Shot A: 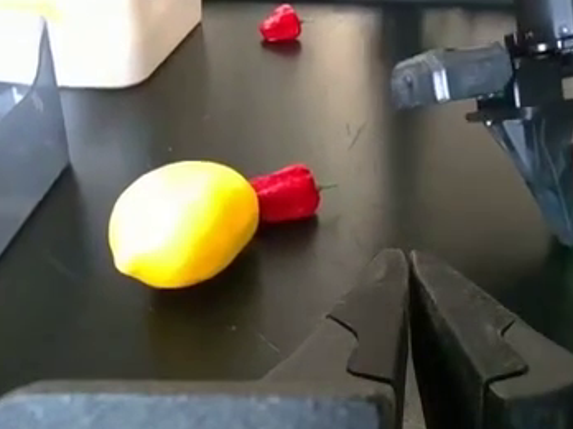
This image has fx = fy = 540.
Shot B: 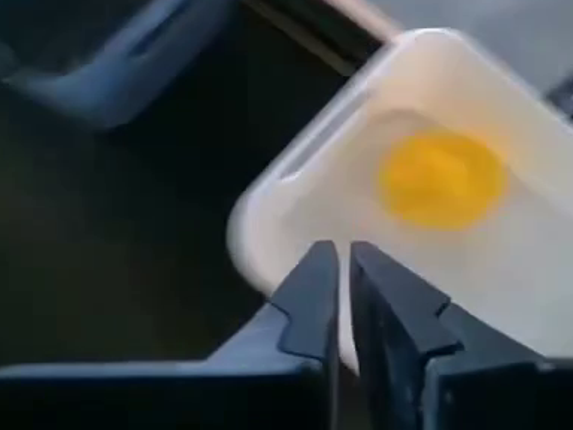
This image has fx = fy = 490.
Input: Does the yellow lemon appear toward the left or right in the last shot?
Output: right
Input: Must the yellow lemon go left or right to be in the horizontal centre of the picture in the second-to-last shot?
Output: right
